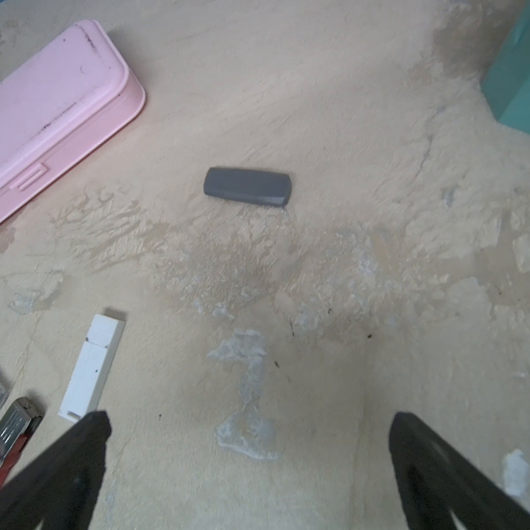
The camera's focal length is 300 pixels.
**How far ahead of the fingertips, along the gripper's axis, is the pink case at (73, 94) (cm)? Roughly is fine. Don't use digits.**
seventeen centimetres

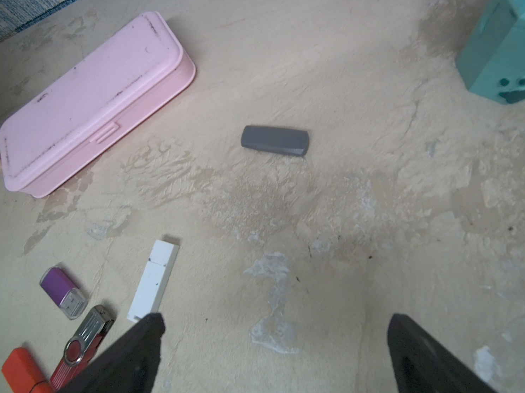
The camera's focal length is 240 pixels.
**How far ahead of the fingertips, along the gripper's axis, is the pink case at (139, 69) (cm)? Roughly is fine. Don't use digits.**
eighteen centimetres

